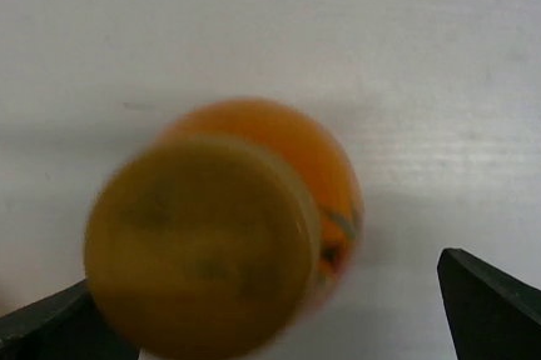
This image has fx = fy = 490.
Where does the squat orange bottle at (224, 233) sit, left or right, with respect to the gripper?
Pretty sure it's left.
